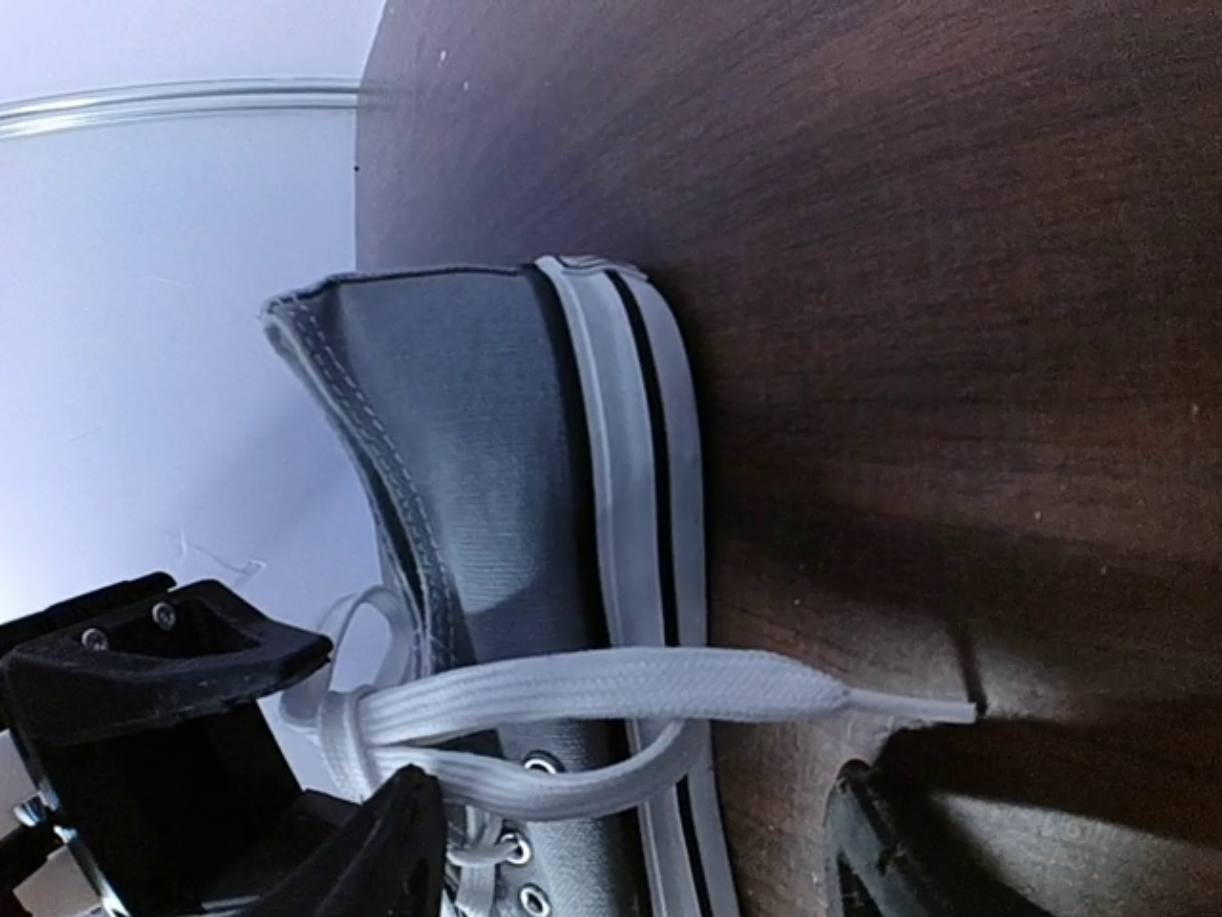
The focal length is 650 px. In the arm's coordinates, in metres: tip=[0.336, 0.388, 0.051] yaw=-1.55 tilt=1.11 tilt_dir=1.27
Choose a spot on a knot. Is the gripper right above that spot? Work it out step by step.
Knot: at (346, 753)
Where the gripper would land: (631, 801)
Gap right in the picture ≈ -0.028 m
Gap up in the picture ≈ 0.003 m
Picture right, in the arm's axes = (cos(yaw), sin(yaw)) = (cos(-1.55), sin(-1.55)) = (0.021, -1.000)
Picture up, in the arm's axes = (-sin(yaw), cos(yaw)) = (1.000, 0.021)
Move = gap right × picture right + gap up × picture up = -0.028 × (0.021, -1.000) + 0.003 × (1.000, 0.021) = (0.002, 0.028) m
Goal = tip + move = (0.336, 0.388) + (0.002, 0.028) = (0.338, 0.416) m
Distance to move = √(0.002² + 0.028²) = 0.028 m
Lined up (within 0.02 m)? 0.028 ≥ 0.02, so no
